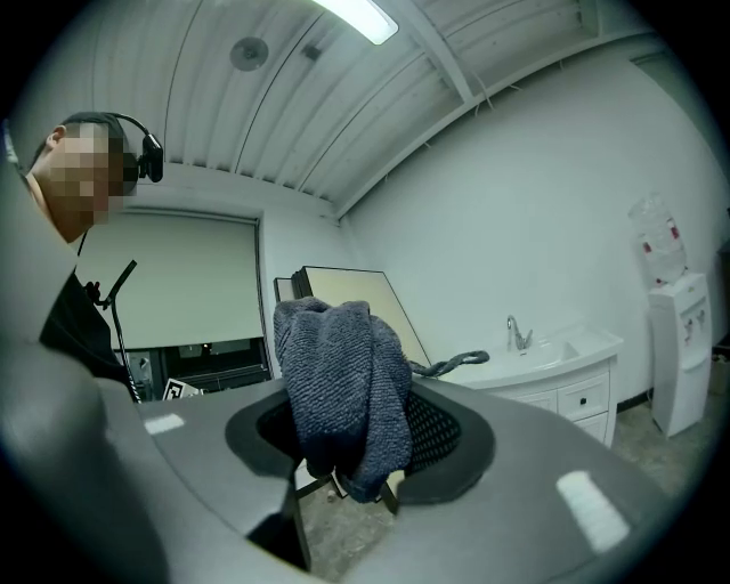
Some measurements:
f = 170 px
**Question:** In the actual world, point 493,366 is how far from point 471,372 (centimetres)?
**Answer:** ~19 centimetres

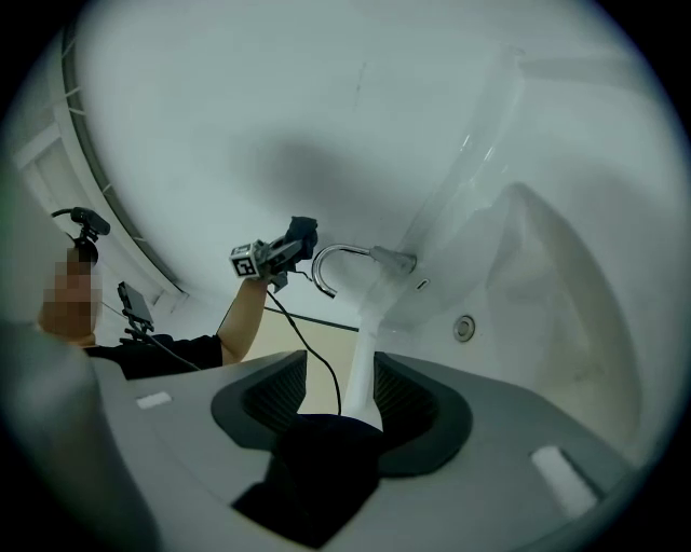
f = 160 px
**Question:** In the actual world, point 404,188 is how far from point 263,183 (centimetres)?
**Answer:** ~36 centimetres

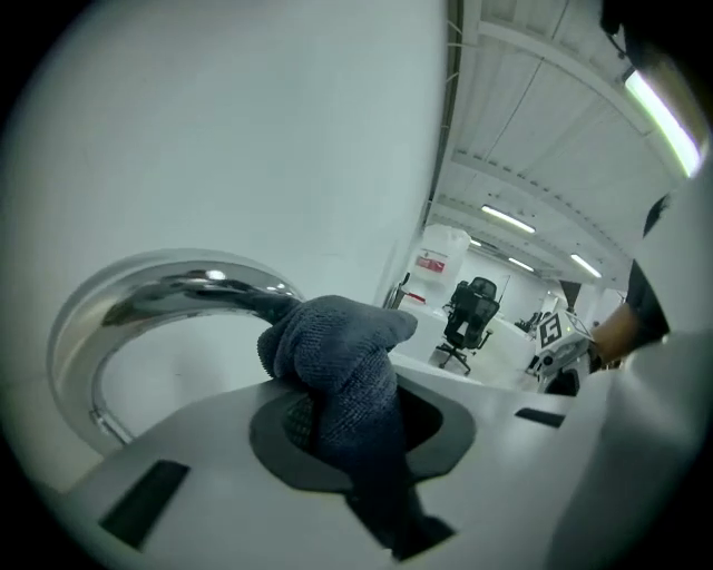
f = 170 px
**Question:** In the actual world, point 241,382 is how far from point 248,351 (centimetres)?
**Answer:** ~5 centimetres

